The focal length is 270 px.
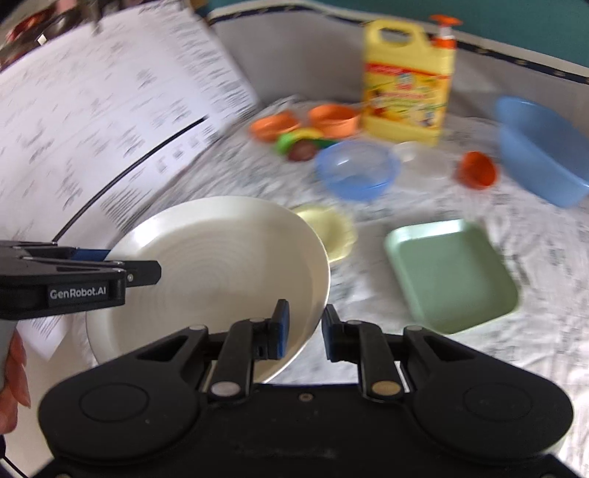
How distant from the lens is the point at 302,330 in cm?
14.2

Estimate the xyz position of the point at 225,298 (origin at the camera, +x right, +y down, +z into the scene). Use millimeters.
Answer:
(-50, 35, 167)

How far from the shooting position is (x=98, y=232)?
35.9 cm

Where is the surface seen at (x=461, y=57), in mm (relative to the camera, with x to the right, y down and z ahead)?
(336, -400, 414)

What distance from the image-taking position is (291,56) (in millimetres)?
567

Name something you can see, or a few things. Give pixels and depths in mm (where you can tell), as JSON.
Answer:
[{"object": "blue basin", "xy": [541, 146]}, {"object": "clear blue bowl", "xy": [357, 169]}, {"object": "orange cup", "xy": [476, 170], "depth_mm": 363}, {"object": "green square plate", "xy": [452, 272], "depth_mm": 272}, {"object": "printed paper sheet", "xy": [92, 121], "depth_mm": 359}, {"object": "yellow detergent jug", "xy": [405, 85], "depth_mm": 375}]

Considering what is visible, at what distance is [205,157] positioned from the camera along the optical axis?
1.570ft

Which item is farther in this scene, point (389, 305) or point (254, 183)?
point (254, 183)

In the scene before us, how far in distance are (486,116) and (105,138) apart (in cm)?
77.0

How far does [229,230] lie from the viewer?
20.0 cm

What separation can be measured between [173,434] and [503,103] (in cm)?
60.7

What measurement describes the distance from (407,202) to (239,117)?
1.616 ft

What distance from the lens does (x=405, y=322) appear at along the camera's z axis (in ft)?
0.784

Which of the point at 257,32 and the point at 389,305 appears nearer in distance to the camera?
the point at 389,305

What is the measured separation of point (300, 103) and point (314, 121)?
0.592 ft

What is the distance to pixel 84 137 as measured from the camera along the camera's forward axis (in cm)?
34.8

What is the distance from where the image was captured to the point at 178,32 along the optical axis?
1.661ft
